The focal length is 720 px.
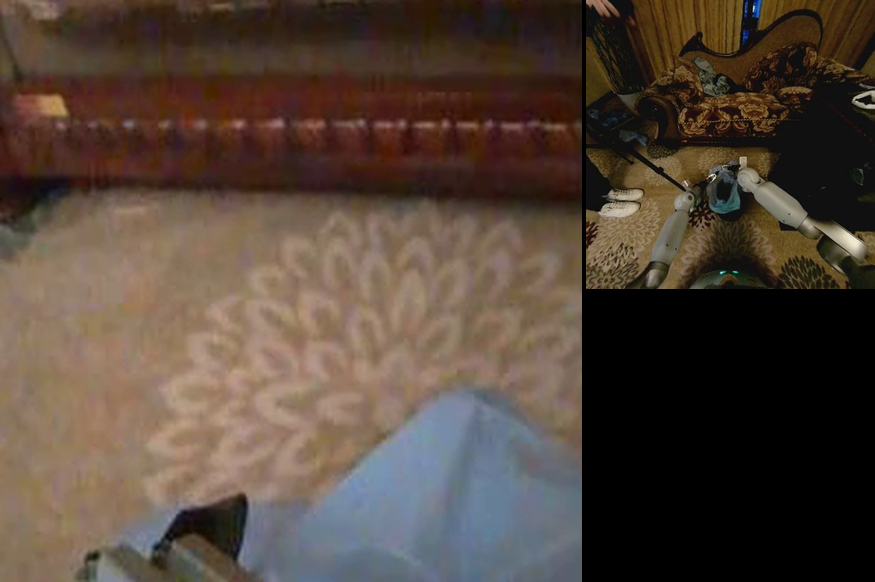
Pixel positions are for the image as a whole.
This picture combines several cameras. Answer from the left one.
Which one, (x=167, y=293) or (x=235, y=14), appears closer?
(x=235, y=14)

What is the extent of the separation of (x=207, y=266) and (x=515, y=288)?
13.15 inches

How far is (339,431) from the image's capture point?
649 mm

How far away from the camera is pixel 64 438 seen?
0.713 m

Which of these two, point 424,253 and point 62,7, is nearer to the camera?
point 62,7

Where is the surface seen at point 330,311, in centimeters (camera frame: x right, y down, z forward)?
(4.2, 1.5, 73.2)

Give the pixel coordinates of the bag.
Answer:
[466, 468]

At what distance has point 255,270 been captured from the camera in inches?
30.91

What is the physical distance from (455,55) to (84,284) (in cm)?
45.6

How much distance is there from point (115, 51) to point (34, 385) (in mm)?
266

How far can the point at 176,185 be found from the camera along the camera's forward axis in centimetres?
88.4

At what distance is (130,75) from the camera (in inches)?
28.81

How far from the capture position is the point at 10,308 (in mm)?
833

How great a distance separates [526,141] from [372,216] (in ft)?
0.675

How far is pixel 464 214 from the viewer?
0.763 metres

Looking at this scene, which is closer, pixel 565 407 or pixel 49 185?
pixel 565 407

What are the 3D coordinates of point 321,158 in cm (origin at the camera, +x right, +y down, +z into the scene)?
(3.2, -9.7, 70.6)

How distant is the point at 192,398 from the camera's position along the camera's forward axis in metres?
0.708
